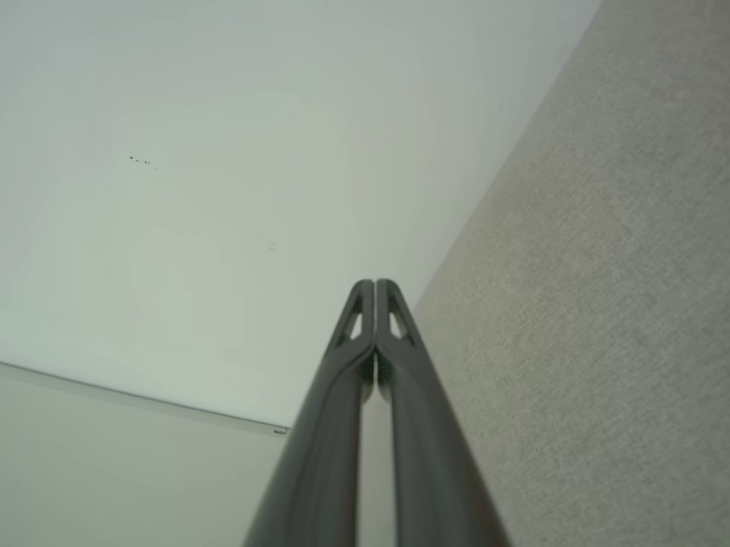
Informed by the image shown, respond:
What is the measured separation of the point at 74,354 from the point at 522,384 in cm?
115.2

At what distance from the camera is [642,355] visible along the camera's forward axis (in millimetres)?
175

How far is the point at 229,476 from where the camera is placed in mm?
1024

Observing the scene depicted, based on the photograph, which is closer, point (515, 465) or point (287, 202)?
point (515, 465)

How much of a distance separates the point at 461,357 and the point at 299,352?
64.3 centimetres

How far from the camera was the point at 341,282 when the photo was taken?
776 mm

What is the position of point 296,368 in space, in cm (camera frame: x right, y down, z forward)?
(-17.8, 24.5, 96.2)

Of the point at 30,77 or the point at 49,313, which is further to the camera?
the point at 49,313

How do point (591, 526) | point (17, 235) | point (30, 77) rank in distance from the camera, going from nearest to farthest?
point (591, 526) < point (30, 77) < point (17, 235)

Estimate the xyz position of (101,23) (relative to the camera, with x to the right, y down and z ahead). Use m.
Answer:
(-0.389, -0.370, 0.527)

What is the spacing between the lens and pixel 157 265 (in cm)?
79.2

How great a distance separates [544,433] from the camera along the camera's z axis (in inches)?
8.67

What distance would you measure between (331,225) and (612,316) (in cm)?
54.9

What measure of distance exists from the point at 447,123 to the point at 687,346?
0.494m

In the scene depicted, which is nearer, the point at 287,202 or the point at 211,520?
the point at 287,202

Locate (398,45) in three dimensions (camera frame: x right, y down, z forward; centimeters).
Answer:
(4.8, -32.3, 51.3)

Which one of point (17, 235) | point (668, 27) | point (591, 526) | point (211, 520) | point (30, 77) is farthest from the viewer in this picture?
point (211, 520)

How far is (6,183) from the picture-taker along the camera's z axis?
2.314 feet

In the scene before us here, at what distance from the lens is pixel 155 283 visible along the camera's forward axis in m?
0.825

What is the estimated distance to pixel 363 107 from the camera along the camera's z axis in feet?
1.858

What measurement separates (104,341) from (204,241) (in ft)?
1.585

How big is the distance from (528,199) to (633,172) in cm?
10.8

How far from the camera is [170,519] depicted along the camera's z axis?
2.983ft
